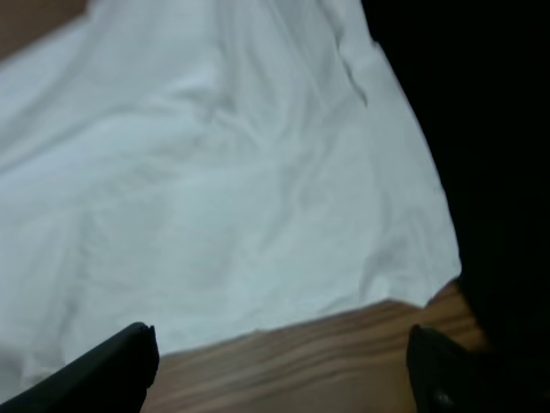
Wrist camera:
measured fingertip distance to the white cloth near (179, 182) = 22 centimeters
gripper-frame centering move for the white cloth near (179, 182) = left by 8 centimeters, then down by 4 centimeters
